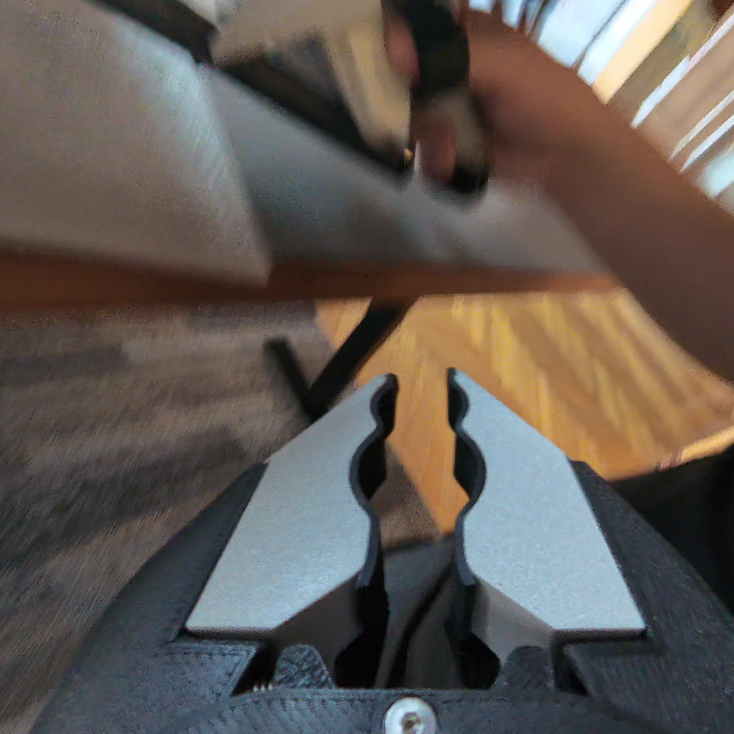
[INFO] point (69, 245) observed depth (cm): 14
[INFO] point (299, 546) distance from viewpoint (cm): 8
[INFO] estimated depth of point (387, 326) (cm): 120
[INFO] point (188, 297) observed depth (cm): 17
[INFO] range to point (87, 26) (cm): 20
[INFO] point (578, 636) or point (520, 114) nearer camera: point (578, 636)
